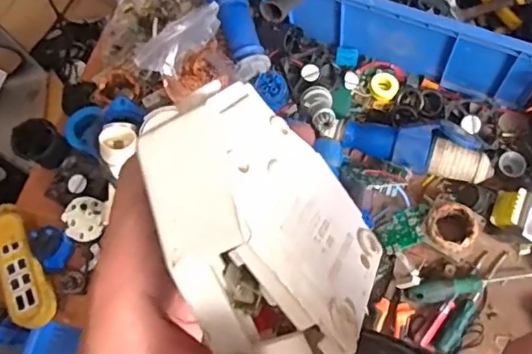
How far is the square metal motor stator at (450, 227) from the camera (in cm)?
80.1
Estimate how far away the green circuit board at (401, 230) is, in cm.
79.7
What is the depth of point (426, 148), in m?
0.801
